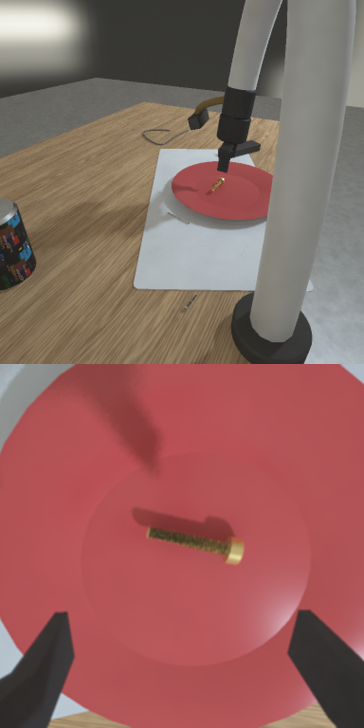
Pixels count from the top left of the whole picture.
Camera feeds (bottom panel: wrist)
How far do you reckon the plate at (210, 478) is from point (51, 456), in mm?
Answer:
84mm.
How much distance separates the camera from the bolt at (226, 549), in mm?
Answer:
140mm.
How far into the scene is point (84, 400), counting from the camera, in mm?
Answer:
116mm.
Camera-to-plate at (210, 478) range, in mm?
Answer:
139mm.
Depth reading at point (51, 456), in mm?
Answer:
123mm.
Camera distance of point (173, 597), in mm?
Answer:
160mm.
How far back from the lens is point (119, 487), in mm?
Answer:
138mm.
